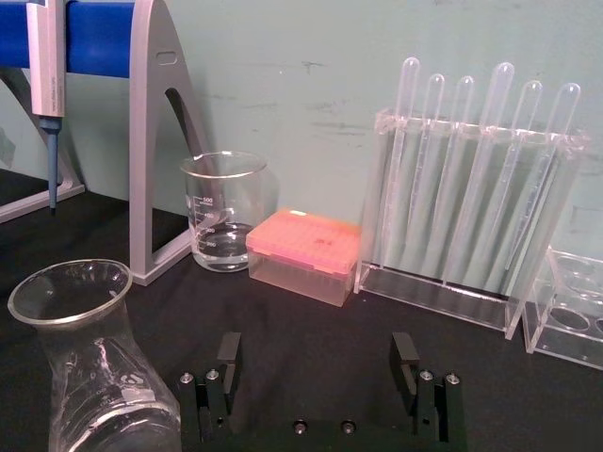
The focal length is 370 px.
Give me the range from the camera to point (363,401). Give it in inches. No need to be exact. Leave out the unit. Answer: 11
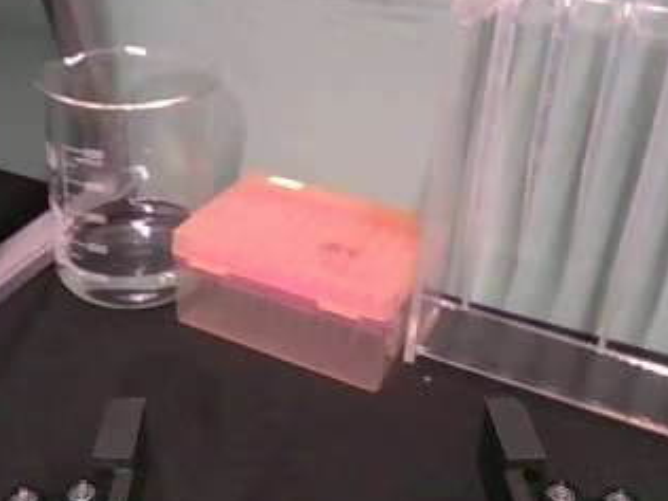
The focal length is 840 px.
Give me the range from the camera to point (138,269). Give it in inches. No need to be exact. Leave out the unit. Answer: 17
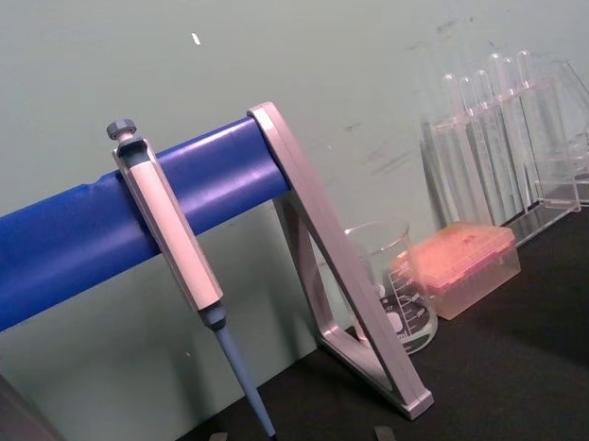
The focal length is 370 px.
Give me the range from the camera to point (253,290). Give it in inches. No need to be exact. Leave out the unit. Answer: 18
